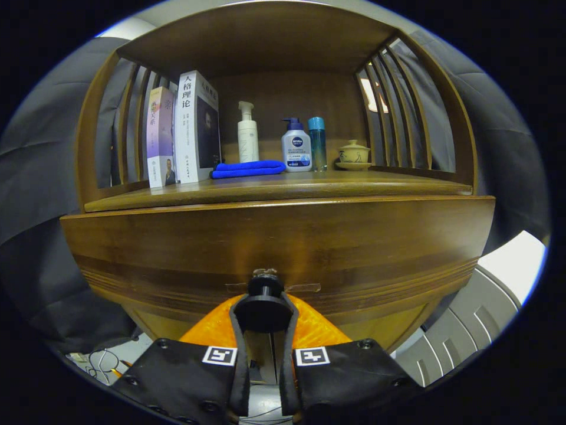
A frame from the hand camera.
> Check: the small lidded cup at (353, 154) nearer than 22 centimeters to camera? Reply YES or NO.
NO
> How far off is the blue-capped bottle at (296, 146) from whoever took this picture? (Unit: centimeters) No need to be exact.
37 centimeters
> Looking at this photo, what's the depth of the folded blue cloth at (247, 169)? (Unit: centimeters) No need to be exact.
33 centimeters
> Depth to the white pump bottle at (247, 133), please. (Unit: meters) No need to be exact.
0.37 meters
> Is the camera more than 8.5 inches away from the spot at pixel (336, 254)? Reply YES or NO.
NO
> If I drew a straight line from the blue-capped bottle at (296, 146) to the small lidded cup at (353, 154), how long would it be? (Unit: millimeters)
130 millimeters
